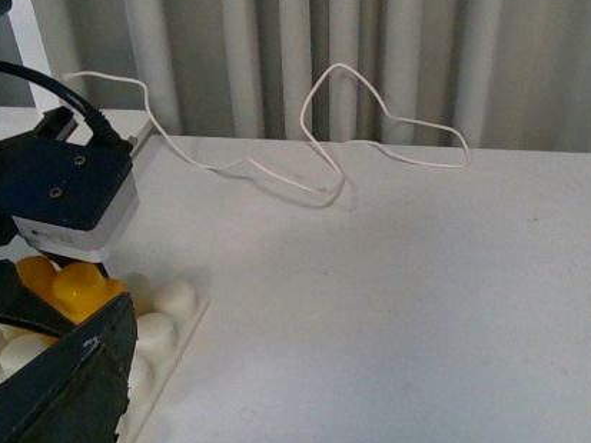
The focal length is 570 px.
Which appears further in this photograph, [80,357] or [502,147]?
[502,147]

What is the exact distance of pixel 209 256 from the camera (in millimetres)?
437

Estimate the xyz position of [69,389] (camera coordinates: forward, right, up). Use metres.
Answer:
(0.079, -0.030, -0.023)

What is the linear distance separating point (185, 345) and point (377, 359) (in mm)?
120

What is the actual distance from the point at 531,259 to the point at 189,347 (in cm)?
25.3

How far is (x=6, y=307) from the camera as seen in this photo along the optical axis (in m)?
0.257

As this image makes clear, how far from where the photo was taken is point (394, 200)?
49.2cm

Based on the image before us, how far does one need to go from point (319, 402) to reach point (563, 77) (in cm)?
44.8

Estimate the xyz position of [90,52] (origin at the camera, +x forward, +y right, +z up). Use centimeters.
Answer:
(62.8, -22.8, 18.9)

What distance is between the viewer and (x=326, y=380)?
13.38 inches

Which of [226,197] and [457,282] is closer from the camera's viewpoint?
[457,282]

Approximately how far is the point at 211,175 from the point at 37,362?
459mm

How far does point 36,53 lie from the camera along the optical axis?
0.557 metres

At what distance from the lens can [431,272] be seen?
414mm

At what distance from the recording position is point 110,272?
16.73 inches

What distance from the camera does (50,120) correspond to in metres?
0.280

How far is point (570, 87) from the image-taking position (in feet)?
1.920

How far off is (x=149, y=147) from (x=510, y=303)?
0.380 m

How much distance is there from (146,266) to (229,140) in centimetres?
20.4

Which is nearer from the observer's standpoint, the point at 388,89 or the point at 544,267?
the point at 544,267

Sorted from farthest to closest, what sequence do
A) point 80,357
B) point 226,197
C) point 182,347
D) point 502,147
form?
point 502,147, point 226,197, point 182,347, point 80,357

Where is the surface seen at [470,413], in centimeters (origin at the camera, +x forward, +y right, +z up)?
(31.8, 9.6, -10.6)

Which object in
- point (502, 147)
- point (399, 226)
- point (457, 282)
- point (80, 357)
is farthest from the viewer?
point (502, 147)
